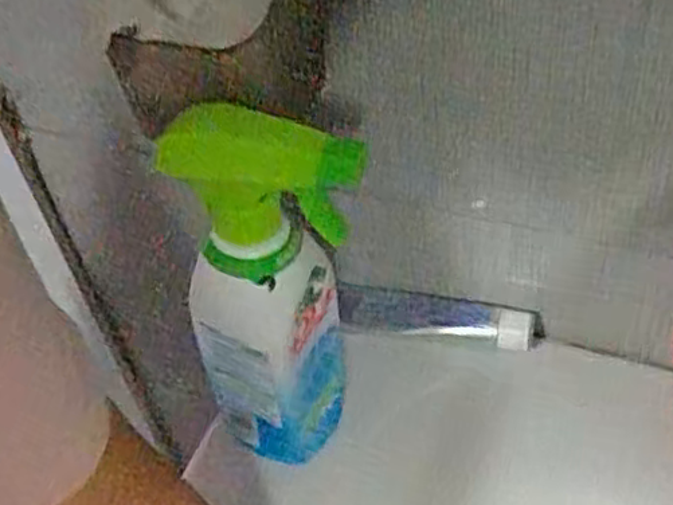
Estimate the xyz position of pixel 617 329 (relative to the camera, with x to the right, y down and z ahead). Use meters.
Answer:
(0.176, 0.048, 0.536)

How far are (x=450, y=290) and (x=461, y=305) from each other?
0.014 m

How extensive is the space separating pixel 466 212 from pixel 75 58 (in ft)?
0.809

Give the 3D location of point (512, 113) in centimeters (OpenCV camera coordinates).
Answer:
(8.9, -7.1, 43.7)

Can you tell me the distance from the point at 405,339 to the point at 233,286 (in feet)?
0.591

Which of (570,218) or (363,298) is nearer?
(570,218)

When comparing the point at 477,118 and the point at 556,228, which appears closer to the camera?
the point at 477,118

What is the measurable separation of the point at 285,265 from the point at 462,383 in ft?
0.646

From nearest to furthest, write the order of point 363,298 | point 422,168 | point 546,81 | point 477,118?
point 546,81
point 477,118
point 422,168
point 363,298

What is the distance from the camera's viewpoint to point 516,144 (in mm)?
457

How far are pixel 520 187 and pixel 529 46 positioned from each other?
11.5 centimetres

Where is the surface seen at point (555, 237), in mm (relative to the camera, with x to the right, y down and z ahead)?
(129, -9, 504)

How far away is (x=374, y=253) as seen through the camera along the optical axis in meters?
0.569

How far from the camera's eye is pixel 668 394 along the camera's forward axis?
51.8 centimetres

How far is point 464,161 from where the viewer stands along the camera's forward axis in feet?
1.582

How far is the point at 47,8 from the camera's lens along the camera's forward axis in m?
0.497

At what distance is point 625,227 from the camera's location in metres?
0.482

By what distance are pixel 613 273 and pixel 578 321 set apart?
1.93 inches

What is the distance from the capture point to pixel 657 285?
0.502m

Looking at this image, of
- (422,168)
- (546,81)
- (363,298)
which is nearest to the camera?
(546,81)

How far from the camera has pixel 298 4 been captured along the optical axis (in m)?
0.450

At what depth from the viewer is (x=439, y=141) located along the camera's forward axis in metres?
0.476
